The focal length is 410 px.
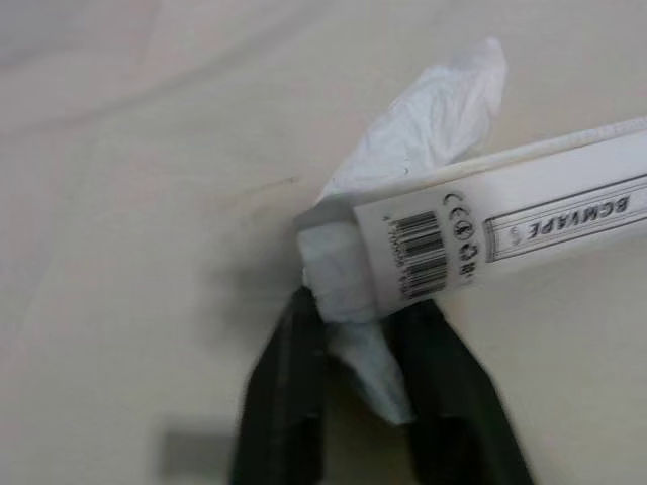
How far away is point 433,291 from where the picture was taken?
3.15 inches

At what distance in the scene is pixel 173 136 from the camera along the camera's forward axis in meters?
0.132

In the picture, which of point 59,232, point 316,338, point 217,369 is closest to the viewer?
point 316,338

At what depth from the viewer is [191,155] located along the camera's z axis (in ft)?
0.422

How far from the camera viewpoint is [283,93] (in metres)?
0.132

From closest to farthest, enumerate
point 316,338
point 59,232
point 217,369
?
point 316,338 < point 217,369 < point 59,232

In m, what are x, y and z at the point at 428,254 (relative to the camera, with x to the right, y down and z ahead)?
(0.019, 0.003, 0.077)

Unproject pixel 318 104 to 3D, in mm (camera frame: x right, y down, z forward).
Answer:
(-2, -42, 128)

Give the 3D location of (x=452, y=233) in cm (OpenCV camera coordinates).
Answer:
(2.4, -0.1, 7.7)

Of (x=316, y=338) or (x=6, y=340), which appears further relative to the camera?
(x=6, y=340)

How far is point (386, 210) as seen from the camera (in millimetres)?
77

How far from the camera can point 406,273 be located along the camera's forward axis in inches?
3.04

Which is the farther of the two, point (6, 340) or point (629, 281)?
point (6, 340)

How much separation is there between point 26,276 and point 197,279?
0.179 ft

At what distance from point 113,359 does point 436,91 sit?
110mm

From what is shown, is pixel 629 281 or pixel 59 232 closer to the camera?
pixel 629 281

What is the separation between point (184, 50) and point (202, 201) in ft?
0.204

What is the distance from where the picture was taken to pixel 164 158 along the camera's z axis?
13.0 centimetres

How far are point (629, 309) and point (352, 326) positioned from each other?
59 millimetres

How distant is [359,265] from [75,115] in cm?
12.2

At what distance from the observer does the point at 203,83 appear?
0.455 feet

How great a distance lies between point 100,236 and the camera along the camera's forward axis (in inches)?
4.81
